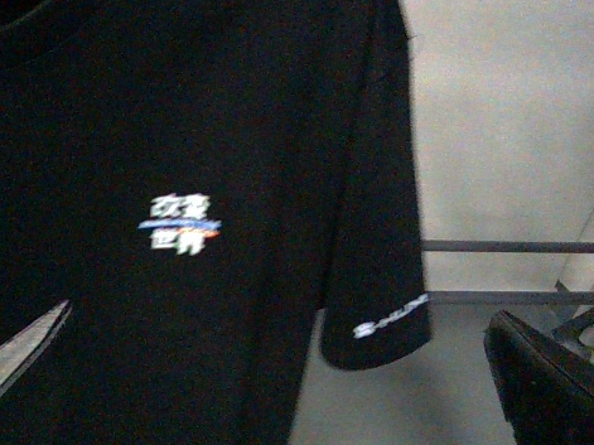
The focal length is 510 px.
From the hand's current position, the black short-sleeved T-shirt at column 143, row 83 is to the left.
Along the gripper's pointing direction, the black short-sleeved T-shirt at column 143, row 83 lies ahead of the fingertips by 17.4 cm.
